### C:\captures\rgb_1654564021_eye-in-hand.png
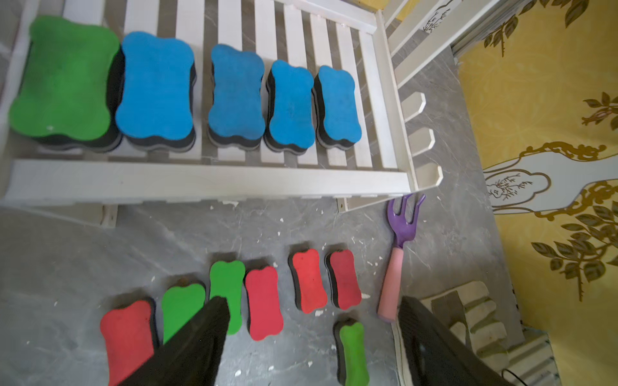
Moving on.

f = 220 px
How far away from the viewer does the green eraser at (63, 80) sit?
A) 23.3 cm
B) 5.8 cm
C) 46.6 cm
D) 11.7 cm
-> D
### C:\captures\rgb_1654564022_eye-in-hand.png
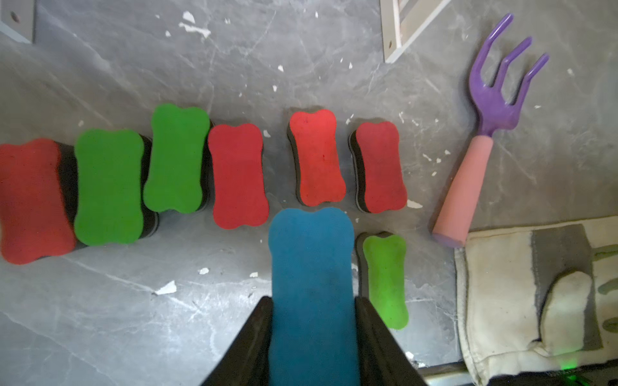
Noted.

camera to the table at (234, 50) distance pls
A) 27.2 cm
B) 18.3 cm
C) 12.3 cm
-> B
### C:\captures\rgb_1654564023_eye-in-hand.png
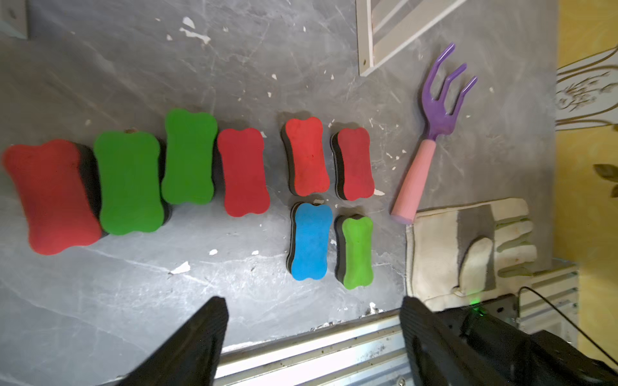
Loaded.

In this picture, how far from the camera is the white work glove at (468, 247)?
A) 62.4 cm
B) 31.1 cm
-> B
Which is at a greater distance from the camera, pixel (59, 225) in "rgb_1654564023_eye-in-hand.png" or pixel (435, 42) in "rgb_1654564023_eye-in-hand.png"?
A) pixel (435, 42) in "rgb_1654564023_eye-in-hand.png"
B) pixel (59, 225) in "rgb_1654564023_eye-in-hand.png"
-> A
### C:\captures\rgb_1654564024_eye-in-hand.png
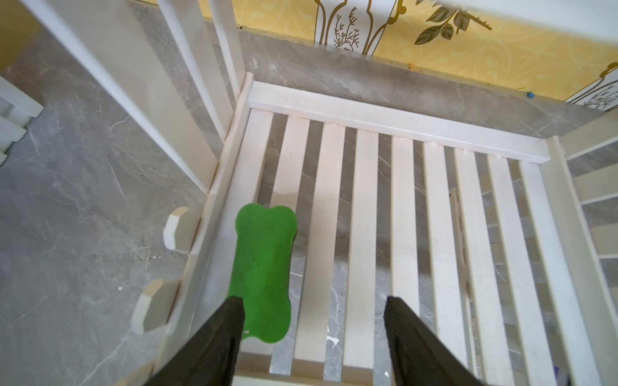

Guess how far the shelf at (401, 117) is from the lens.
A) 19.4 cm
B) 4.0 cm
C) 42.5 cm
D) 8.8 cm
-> A
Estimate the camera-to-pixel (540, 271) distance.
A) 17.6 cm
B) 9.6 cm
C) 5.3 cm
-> A
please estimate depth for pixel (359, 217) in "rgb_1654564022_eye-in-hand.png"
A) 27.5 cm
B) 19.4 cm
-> B
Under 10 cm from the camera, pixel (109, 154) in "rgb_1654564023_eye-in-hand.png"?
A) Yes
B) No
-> B
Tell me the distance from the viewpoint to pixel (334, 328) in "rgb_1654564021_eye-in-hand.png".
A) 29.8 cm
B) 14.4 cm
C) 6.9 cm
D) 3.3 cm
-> A
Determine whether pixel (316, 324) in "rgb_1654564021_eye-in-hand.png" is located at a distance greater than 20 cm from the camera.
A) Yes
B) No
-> A
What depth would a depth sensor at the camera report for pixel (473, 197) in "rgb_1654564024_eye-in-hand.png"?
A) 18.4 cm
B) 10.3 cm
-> A
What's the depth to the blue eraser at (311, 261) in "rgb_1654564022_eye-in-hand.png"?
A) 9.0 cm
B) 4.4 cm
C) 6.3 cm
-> A
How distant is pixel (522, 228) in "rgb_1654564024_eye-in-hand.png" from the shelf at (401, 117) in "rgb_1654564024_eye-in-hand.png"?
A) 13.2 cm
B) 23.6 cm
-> A
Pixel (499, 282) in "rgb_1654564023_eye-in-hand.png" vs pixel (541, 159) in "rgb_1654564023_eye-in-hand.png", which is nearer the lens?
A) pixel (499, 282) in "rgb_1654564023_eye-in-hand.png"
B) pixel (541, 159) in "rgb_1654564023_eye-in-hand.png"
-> A
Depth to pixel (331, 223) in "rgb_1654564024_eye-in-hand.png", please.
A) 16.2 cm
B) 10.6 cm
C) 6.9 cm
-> A
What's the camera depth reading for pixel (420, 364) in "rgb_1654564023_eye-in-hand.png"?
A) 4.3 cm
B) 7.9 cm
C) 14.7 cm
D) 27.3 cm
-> B
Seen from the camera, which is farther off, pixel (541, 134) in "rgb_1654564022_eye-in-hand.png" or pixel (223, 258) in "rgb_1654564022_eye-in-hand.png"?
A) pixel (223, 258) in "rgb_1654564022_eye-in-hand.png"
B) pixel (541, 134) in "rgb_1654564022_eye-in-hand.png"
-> B
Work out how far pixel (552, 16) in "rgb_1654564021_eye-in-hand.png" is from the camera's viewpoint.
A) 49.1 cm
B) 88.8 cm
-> A
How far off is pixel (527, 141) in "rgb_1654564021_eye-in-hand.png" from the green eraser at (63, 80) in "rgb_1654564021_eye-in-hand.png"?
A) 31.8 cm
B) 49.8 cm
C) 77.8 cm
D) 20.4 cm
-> C
